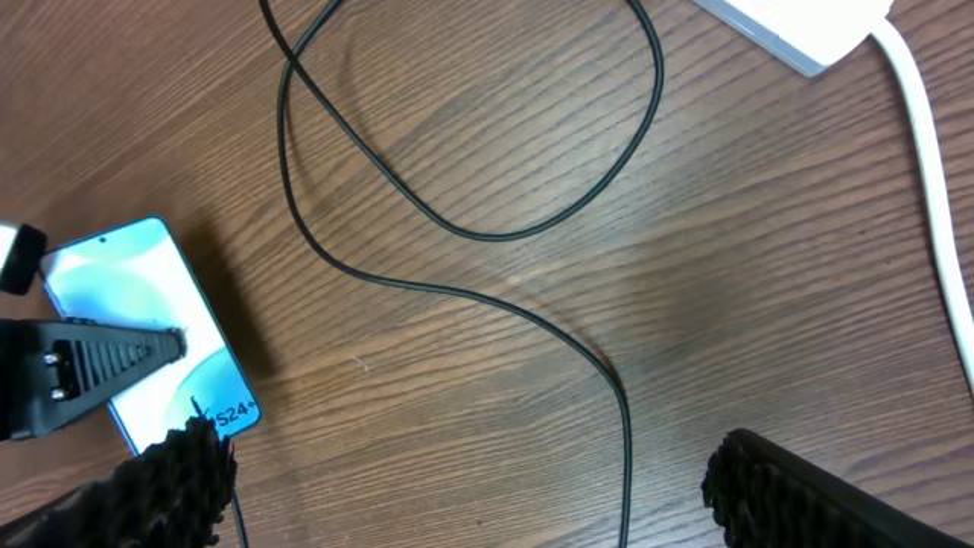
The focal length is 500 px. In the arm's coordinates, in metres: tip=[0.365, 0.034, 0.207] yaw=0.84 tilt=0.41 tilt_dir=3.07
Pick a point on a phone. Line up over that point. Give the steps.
Phone: pixel (119, 280)
Where the gripper would land: (576, 293)
Offset right in the picture ≈ -0.282 m
Offset up in the picture ≈ 0.005 m
Picture right, in the arm's axes = (cos(yaw), sin(yaw)) = (cos(0.84), sin(0.84)) = (0.667, 0.745)
Picture up, in the arm's axes = (-sin(yaw), cos(yaw)) = (-0.745, 0.667)
Move = offset right × picture right + offset up × picture up = -0.282 × (0.667, 0.745) + 0.005 × (-0.745, 0.667) = (-0.192, -0.207) m
Goal = tip + move = (0.365, 0.034) + (-0.192, -0.207) = (0.173, -0.173) m
Distance to move = √((-0.192)² + (-0.207)²) = 0.282 m
Lined up before moving (within 0.02 m)? 0.282 ≥ 0.02, so no
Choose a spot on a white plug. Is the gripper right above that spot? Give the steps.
White plug: pixel (810, 31)
Where the gripper would land: (576, 293)
Offset right in the picture ≈ 0.110 m
Offset up in the picture ≈ 0.135 m
Picture right, in the arm's axes = (cos(yaw), sin(yaw)) = (cos(0.84), sin(0.84)) = (0.667, 0.745)
Picture up, in the arm's axes = (-sin(yaw), cos(yaw)) = (-0.745, 0.667)
Move = offset right × picture right + offset up × picture up = 0.110 × (0.667, 0.745) + 0.135 × (-0.745, 0.667) = (-0.027, 0.172) m
Goal = tip + move = (0.365, 0.034) + (-0.027, 0.172) = (0.338, 0.206) m
Distance to move = √((-0.027)² + 0.172²) = 0.174 m
Lined up (within 0.02 m)? 0.174 ≥ 0.02, so no
